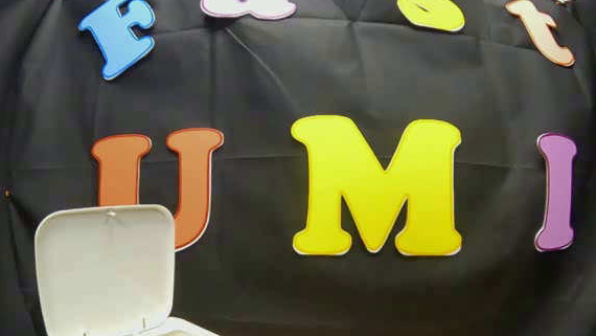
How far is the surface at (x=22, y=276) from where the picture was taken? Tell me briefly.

Close to 594 mm.

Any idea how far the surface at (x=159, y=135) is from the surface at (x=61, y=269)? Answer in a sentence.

I'd say 454 mm.

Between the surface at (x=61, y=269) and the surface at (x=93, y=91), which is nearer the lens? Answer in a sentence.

That would be the surface at (x=61, y=269).

